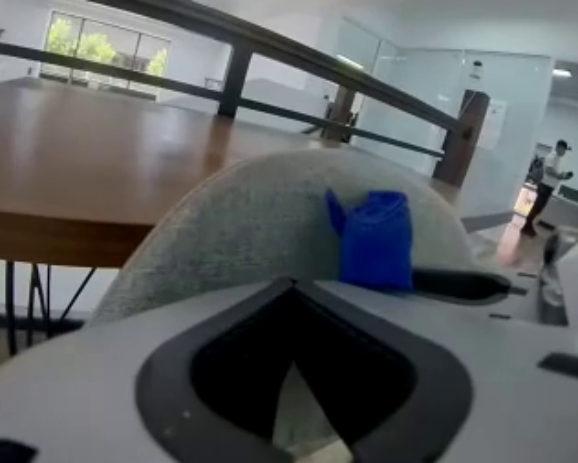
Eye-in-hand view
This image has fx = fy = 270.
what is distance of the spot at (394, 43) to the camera about 382.8 cm
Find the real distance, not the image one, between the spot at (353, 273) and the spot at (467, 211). about 33.6 cm
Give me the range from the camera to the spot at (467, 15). about 273.9 cm
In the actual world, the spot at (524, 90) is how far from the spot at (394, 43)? about 232.5 cm
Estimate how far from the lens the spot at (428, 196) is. about 21.2 cm
